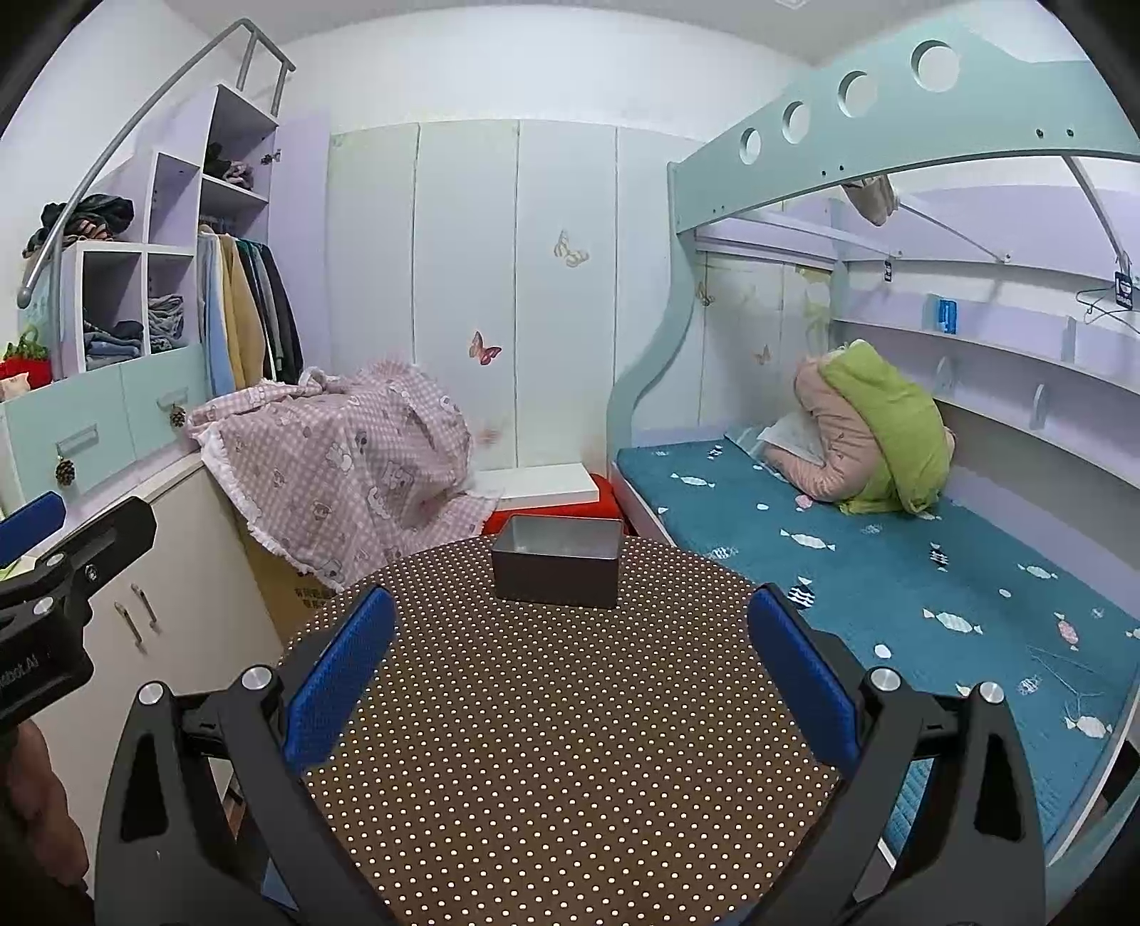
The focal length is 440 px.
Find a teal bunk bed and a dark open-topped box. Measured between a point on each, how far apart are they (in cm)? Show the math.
Teal bunk bed: at (891, 570), depth ~ 91.7 cm
Dark open-topped box: at (556, 567), depth ~ 47.1 cm
Gap across the image ~ 88.8 cm
Depth gap = 91.7 - 47.1 = 44.6 cm
Distance = sqrt(gap across the image**2 + depth gap**2) = sqrt(88.8**2 + 44.6**2) = 99.4 cm
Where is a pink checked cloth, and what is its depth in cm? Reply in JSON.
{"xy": [343, 462], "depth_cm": 93.1}
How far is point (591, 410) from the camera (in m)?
1.806
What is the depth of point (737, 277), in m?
1.698
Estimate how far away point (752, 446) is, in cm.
175.9
